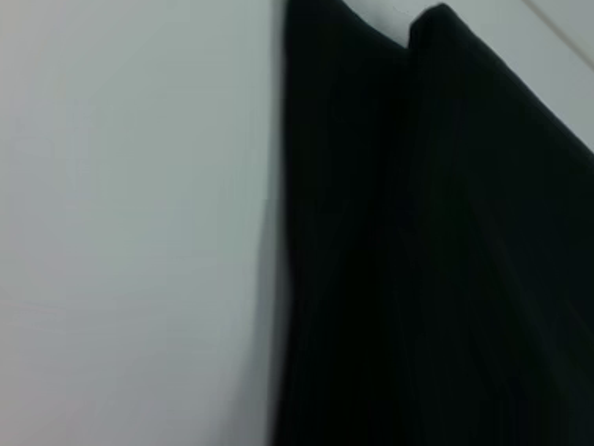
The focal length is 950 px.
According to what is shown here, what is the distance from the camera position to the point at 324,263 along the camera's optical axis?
0.772 ft

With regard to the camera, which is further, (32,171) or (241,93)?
(241,93)

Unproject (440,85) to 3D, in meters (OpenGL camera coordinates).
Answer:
(0.043, 0.042, -0.290)

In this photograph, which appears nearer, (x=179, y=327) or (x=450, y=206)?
(x=179, y=327)

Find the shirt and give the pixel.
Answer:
[503, 318]

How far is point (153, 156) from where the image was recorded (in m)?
0.212

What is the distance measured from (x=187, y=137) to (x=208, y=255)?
0.029 m

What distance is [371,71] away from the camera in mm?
274

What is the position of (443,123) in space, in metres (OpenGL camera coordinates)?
(0.043, 0.030, -0.284)

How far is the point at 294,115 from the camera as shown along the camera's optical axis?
0.250 meters

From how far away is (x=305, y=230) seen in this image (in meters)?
0.236

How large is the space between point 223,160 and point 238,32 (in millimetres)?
40

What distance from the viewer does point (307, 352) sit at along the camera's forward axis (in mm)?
223

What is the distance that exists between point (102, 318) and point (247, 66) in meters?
0.087

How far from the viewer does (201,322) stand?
207 mm

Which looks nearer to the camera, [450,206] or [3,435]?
[3,435]

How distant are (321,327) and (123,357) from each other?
0.056 m

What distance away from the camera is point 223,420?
0.204m
